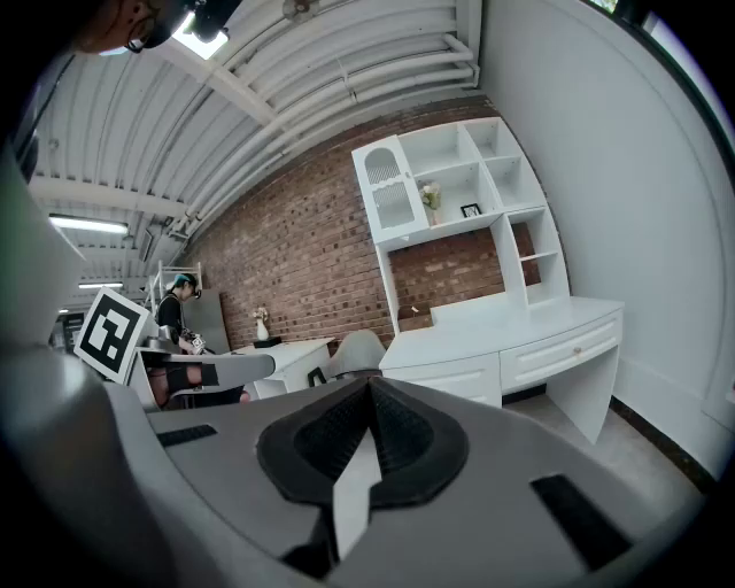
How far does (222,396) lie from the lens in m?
0.12

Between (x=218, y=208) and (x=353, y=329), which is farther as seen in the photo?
(x=218, y=208)

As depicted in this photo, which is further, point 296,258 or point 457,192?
point 296,258

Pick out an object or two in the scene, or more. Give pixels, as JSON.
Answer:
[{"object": "person", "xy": [178, 316]}]

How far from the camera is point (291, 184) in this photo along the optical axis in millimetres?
1490

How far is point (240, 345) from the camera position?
1.82 meters

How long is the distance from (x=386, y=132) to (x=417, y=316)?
156.3 centimetres

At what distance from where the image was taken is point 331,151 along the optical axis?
135.0 cm

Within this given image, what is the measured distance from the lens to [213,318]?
5.747ft

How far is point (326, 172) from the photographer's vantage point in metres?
1.37

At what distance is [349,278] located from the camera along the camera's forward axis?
1335 mm

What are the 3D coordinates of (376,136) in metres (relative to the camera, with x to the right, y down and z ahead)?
(0.060, -1.388, 1.226)

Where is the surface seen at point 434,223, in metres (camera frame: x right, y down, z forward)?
(0.390, -0.416, 0.960)

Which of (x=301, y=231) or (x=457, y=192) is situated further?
(x=301, y=231)

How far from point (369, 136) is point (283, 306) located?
176.8 cm

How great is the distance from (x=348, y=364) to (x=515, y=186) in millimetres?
1641

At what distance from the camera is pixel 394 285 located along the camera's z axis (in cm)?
122.4

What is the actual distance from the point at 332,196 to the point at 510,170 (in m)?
1.35
